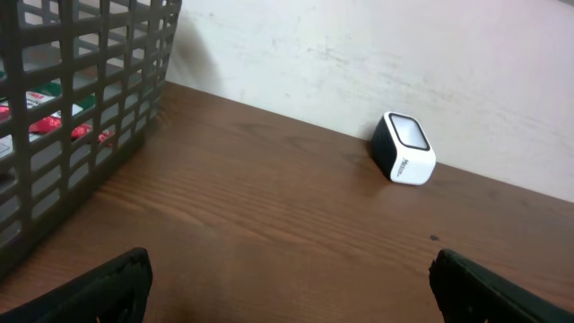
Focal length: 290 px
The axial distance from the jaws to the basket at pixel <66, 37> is 0.103 m.
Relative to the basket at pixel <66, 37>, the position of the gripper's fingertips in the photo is lower.
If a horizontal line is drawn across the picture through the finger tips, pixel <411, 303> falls below it.
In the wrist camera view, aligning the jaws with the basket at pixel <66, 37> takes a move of 0.123 m to the left and 0.064 m up.
